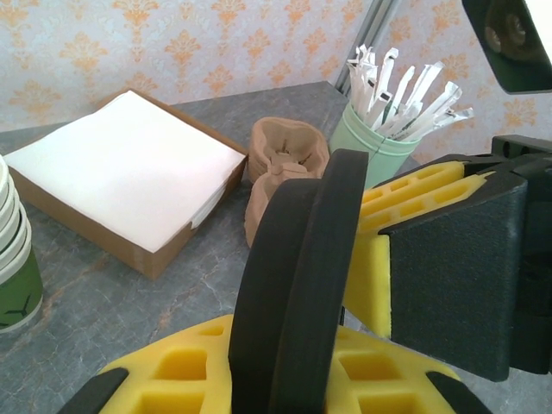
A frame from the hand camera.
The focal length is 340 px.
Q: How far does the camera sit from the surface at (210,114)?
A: The camera is 601 mm from the surface at (210,114).
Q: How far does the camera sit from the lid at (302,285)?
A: The camera is 58 mm from the lid at (302,285).
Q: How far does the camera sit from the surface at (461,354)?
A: The camera is 100 mm from the surface at (461,354).
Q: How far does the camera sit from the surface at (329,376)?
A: The camera is 62 mm from the surface at (329,376).
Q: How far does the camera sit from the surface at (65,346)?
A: The camera is 318 mm from the surface at (65,346).
